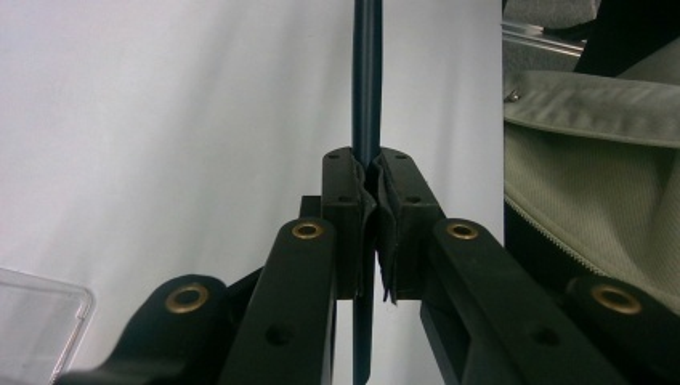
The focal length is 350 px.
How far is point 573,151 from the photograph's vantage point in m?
0.26

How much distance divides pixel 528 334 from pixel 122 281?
7.06 inches

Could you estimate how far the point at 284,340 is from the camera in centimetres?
5.1

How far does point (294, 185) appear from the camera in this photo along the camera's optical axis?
0.638 ft

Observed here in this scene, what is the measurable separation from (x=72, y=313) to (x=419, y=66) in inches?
9.41

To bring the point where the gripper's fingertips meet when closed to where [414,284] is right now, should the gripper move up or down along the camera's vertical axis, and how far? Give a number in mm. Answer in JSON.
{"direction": "down", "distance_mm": 27}

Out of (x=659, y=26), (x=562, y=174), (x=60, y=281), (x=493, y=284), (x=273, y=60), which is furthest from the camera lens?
(x=659, y=26)

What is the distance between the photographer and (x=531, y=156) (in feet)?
0.91

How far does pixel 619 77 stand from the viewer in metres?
0.31

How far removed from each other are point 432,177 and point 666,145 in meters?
0.13

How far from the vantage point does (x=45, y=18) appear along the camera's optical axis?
0.752 ft

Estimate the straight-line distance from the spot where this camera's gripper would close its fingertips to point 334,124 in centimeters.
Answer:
11.1

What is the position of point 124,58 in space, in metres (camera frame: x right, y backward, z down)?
(-0.138, -0.221, -0.086)

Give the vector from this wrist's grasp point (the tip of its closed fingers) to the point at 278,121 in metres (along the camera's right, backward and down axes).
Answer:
(-0.042, -0.102, -0.039)

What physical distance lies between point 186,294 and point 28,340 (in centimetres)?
15.5

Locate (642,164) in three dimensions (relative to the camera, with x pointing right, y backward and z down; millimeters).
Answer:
(195, -223, -18)

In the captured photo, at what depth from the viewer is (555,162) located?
268 millimetres

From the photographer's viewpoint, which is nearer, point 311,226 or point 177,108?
point 311,226

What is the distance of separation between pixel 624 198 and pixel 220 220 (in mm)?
250

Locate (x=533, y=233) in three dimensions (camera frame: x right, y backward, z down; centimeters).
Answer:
(13.2, -23.7, 2.8)

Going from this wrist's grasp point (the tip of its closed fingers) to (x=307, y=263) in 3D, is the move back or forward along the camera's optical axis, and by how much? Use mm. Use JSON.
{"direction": "back", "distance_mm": 43}

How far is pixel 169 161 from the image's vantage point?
0.638 ft

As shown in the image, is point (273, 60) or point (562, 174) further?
point (562, 174)

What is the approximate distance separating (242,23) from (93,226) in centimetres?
16.0

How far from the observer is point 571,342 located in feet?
0.15

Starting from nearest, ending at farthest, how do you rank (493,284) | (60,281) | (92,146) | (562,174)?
(493,284)
(60,281)
(92,146)
(562,174)
